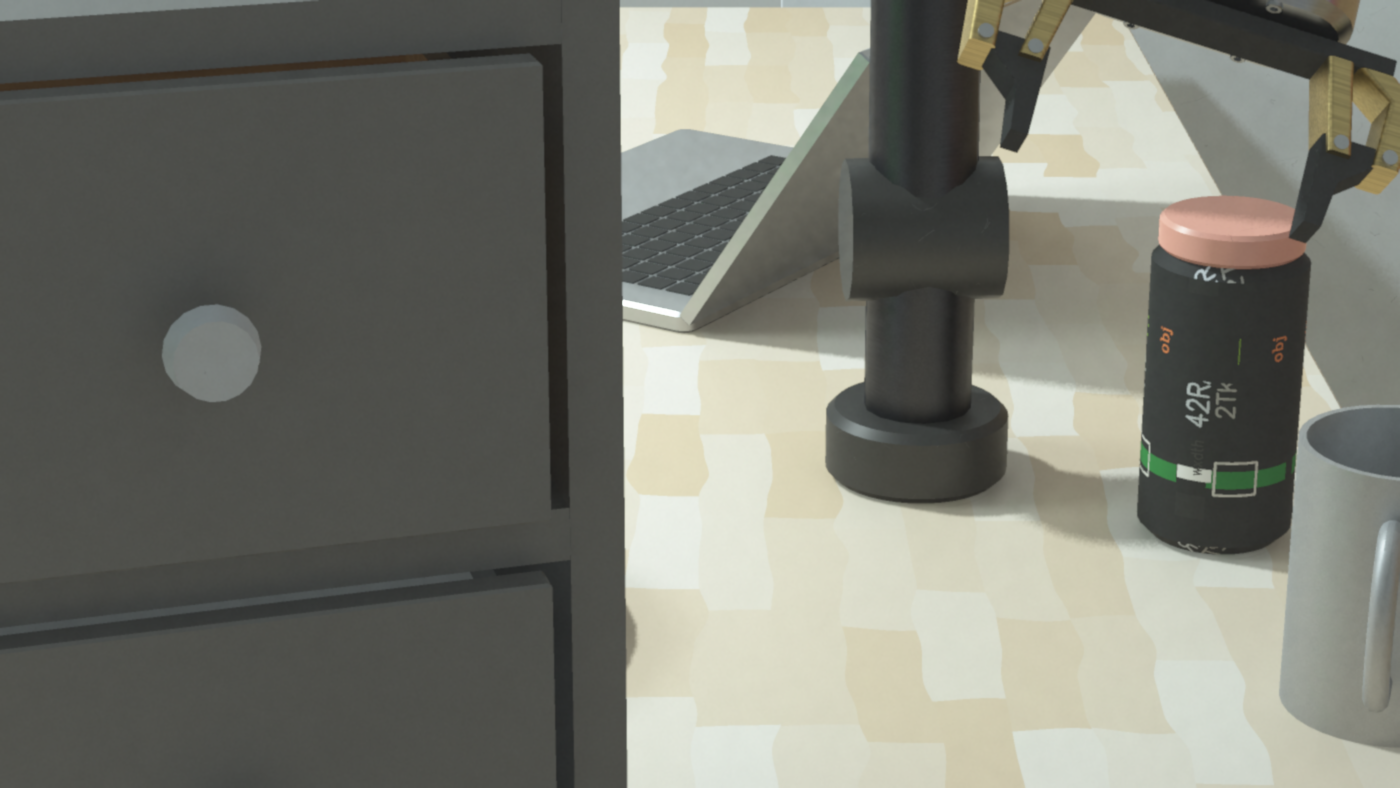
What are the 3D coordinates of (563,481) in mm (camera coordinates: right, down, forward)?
(-43, 27, 917)

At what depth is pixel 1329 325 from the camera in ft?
8.14

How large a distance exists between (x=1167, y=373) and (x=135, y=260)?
60.3 cm

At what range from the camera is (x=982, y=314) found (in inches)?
64.66

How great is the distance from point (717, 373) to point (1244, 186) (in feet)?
3.29

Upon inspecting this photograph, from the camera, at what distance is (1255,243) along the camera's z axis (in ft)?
4.18

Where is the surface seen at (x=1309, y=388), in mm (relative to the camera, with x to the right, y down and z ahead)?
(318, -3, 1532)

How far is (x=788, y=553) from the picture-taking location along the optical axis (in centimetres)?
133.2

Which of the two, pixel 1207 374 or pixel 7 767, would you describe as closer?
pixel 7 767

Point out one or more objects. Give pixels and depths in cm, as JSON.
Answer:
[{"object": "mug", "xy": [1345, 578], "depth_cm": 114.0}]

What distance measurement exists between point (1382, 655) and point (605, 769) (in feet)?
1.08

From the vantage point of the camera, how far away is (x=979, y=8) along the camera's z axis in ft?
2.80

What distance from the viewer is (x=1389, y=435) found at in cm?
119.4

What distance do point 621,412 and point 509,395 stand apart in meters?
0.04

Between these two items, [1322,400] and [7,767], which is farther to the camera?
[1322,400]

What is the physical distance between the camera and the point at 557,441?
3.015 ft

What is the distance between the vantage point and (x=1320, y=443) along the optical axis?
3.880 feet

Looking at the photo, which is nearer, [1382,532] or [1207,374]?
[1382,532]
